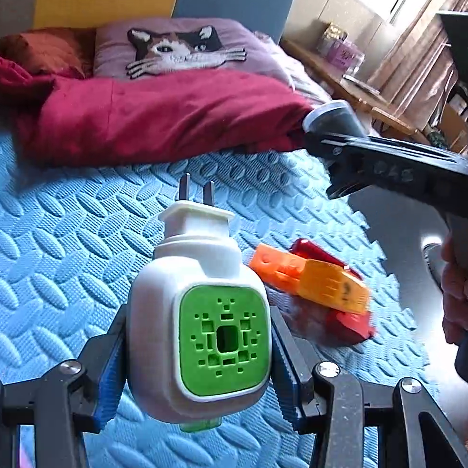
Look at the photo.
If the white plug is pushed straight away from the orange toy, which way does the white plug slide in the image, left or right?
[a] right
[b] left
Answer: [b]
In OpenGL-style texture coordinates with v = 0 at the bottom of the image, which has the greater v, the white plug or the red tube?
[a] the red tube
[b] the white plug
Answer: [a]
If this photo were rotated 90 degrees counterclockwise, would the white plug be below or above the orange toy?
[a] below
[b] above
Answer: [a]
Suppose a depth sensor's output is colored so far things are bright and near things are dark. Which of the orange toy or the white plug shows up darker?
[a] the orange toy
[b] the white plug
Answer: [b]
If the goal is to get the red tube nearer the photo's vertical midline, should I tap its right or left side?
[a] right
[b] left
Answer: [a]
